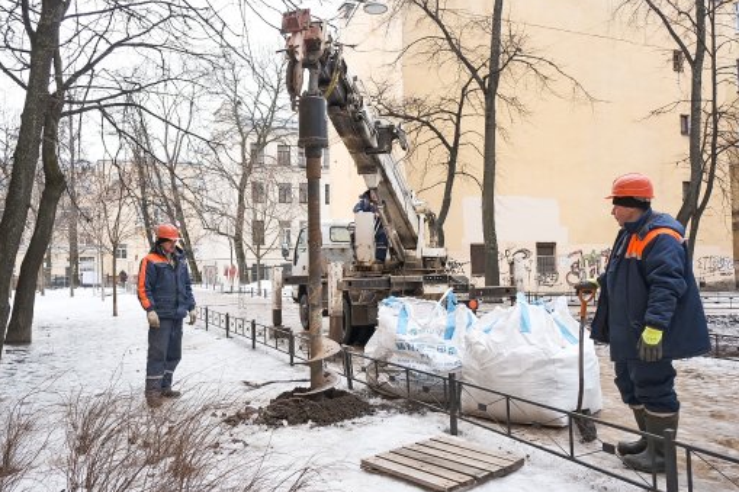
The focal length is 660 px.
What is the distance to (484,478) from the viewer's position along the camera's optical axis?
4.27 m

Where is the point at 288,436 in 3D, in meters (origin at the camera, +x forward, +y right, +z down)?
(5.39, -0.66, 1.55)

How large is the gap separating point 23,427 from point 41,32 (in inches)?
203

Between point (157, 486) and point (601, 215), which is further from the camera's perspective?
point (601, 215)

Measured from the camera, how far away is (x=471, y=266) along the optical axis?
26594 mm

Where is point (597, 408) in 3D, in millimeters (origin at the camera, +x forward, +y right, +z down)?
(5966, 2032, 1449)

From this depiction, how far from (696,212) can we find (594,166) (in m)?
14.9

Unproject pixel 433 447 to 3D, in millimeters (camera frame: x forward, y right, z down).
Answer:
(4875, 466, 1477)

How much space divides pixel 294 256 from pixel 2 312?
28.7ft

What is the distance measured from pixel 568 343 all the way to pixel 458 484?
217 cm

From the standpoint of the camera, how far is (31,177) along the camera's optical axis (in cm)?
740

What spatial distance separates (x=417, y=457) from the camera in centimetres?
462

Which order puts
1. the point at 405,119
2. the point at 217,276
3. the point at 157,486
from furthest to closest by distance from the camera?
the point at 217,276 → the point at 405,119 → the point at 157,486

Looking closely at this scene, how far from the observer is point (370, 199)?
11.5 m

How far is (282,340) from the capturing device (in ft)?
38.7

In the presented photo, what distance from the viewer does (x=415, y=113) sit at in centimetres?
2163

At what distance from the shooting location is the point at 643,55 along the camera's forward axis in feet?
102

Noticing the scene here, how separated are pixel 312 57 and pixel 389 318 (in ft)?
9.50

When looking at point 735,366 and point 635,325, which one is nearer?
point 635,325

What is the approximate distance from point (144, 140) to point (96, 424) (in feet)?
22.2

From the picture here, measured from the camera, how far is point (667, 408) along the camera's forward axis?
169 inches

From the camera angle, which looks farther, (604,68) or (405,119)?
(604,68)

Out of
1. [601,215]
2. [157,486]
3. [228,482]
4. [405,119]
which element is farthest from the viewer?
[601,215]
